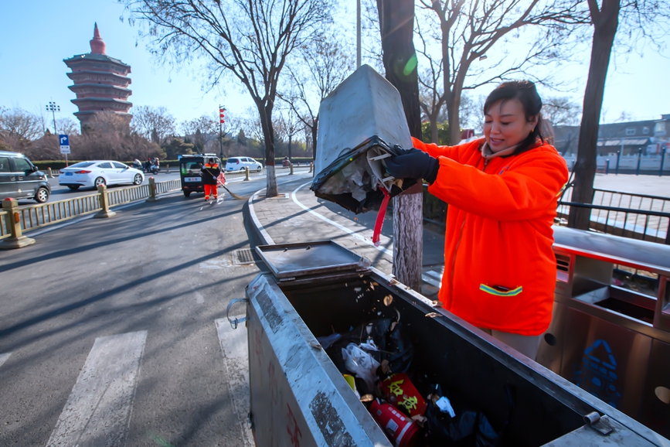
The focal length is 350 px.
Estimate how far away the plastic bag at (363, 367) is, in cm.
182.9
